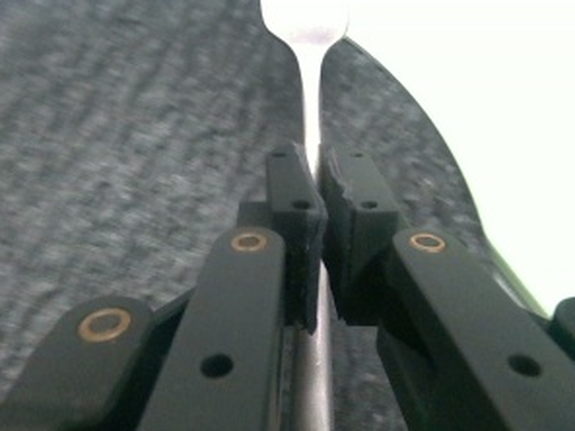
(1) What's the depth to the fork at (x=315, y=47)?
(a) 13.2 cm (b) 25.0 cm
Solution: a
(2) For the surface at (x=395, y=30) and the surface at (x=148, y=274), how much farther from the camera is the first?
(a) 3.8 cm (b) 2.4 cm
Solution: a
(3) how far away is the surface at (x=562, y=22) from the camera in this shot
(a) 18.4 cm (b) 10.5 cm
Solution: a
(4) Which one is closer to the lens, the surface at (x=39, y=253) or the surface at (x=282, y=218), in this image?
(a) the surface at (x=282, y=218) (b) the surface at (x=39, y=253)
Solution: a
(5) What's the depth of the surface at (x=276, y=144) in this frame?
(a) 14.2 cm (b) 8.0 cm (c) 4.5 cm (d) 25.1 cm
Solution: a
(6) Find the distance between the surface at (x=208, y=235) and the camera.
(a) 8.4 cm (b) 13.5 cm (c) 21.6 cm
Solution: b
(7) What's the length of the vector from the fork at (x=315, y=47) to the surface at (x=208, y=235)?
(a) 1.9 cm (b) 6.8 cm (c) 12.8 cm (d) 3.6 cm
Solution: b
